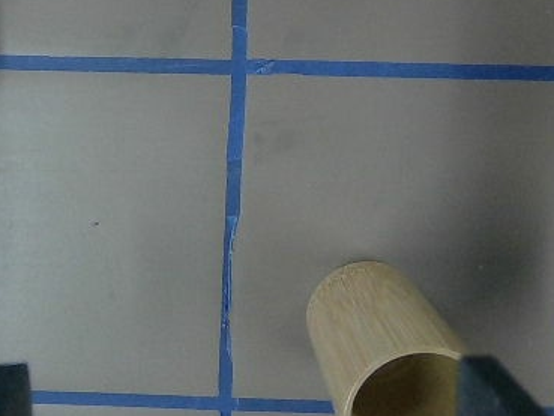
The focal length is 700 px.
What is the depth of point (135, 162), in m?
0.469
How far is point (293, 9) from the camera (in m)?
0.451
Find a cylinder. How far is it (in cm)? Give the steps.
Location: (386, 350)
Edge pixels: (333, 397), (461, 354)
Size in the image = √((461 − 333)² + (397 − 354)²) = 135 px
Real size ≈ 7.0 cm
Depth = focal length × real size ÷ size in the image = 700 × 7.0 ÷ 135 = 36.3 cm
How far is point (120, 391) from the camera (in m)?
0.494
